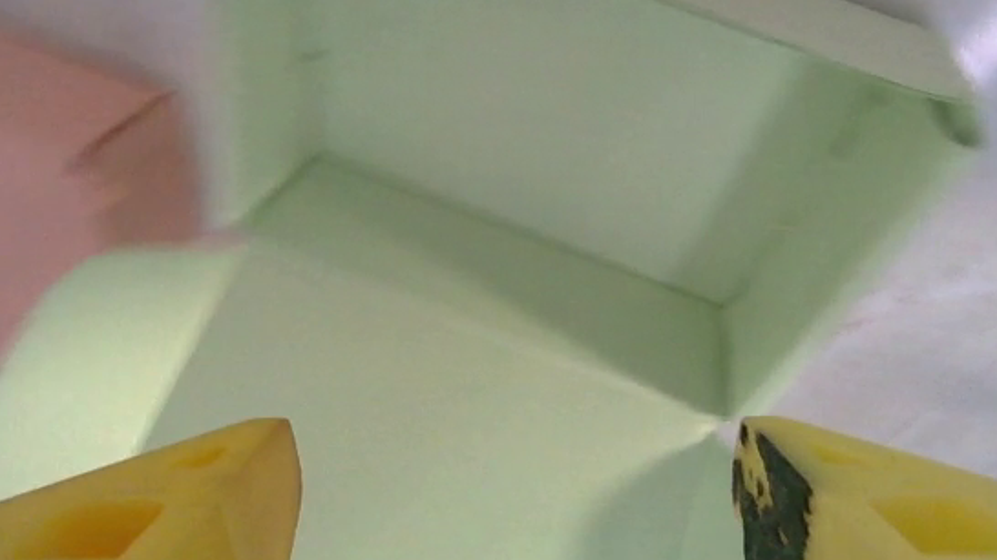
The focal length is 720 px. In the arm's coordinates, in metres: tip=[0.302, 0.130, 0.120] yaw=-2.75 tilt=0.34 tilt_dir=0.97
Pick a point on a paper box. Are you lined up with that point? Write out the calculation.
Paper box: pixel (561, 172)
Spot straight below the gripper: (637, 63)
Error right in the picture ~ -0.018 m
Error up in the picture ~ -0.037 m
Picture right, in the arm's axes = (cos(yaw), sin(yaw)) = (cos(-2.75), sin(-2.75)) = (-0.924, -0.382)
Picture up, in the arm's axes = (-sin(yaw), cos(yaw)) = (0.382, -0.924)
Move = error right * picture right + error up * picture up = -0.018 * (-0.924, -0.382) + (-0.037) * (0.382, -0.924) = (0.002, 0.041) m
Target = tip + move = (0.302, 0.130) + (0.002, 0.041) = (0.304, 0.171) m
Distance to move = sqrt(0.002**2 + 0.041**2) = 0.041 m
Lined up (within 0.02 m)? 0.041 >= 0.02, so no
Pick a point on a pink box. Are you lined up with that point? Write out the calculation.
Pink box: pixel (59, 155)
Spot straight below the gripper: (637, 63)
Error right in the picture ~ -0.154 m
Error up in the picture ~ -0.027 m
Picture right, in the arm's axes = (cos(yaw), sin(yaw)) = (cos(-2.75), sin(-2.75)) = (-0.924, -0.382)
Picture up, in the arm's axes = (-sin(yaw), cos(yaw)) = (0.382, -0.924)
Move = error right * picture right + error up * picture up = -0.154 * (-0.924, -0.382) + (-0.027) * (0.382, -0.924) = (0.132, 0.084) m
Target = tip + move = (0.302, 0.130) + (0.132, 0.084) = (0.434, 0.214) m
Distance to move = sqrt(0.132**2 + 0.084**2) = 0.156 m
Lined up (within 0.02 m)? 0.156 >= 0.02, so no
